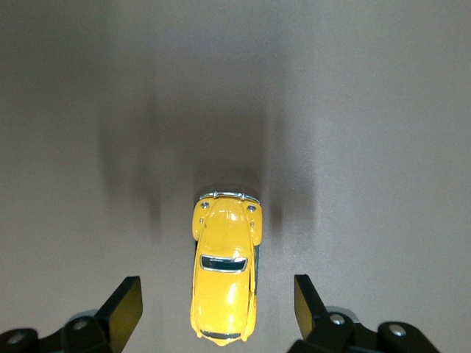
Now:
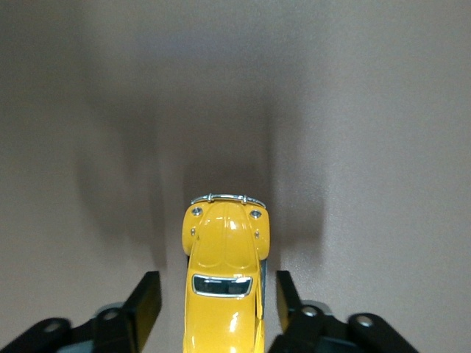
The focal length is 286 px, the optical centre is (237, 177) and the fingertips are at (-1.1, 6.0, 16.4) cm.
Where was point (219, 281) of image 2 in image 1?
[221, 260]
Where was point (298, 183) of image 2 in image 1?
[290, 180]
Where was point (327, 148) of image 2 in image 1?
[316, 152]
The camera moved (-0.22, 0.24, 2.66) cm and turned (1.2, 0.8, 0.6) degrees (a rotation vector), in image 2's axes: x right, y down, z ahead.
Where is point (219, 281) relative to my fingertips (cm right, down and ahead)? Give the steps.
In image 1: (221, 260)
Lens distortion: small
Without the rotation = (221, 260) rotated by (-1.2, -0.8, -0.6) degrees = (218, 267)
Disparity in y = 267 - 281 = -14 px
Pixels from centre = 267 - 177 = 90 px
Depth = (focal length * move down - pixels from centre * move ahead) / disparity = (286 * 0.24 - 90 * 2.66) / (-14) = (68.64 - 239.4) / (-14) = -170.76 / (-14) = 12.2 cm
Right of the camera = (x - centre x) * depth / focal length = (219 - 237) * 12.2 / 286 = -0.8 cm
Down from the camera = (y - centre y) * depth / focal length = (281 - 177) * 12.2 / 286 = 4.4 cm
From the fingertips = (right, down, depth) - fingertips = (-0.8, 4.4, 12.2) - (-1.1, 6.0, 16.4) = (0.3, -1.6, -4.2) cm
Is that point where the fingertips would close? no
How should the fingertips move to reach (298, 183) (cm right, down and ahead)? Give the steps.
In image 1: (290, 180)
Lens distortion: small
Without the rotation = (290, 180) rotated by (-1.2, -0.8, -0.6) degrees = (286, 185)
Disparity in x = 286 - 298 = -12 px
Pixels from centre = 286 - 237 = 49 px
Depth = (focal length * move right - pixels from centre * move ahead) / disparity = (286 * (-0.22) - 49 * 2.66) / (-12) = (-62.92 - 130.34) / (-12) = -193.26 / (-12) = 16.1 cm
Right of the camera = (x - centre x) * depth / focal length = (298 - 237) * 16.1 / 286 = 3.4 cm
Down from the camera = (y - centre y) * depth / focal length = (183 - 177) * 16.1 / 286 = 0.3 cm
From the fingertips = (right, down, depth) - fingertips = (3.4, 0.3, 16.1) - (-1.1, 6.0, 16.4) = (4.5, -5.7, -0.3) cm
Is that point where the fingertips would close? no
